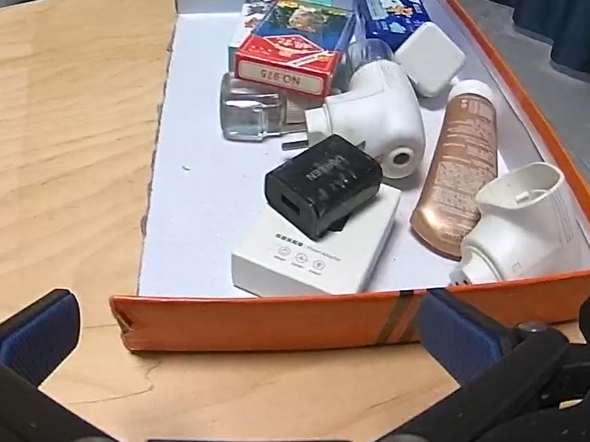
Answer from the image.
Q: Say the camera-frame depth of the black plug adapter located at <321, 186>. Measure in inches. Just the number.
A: 9.4
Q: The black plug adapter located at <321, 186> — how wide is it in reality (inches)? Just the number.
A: 1.9
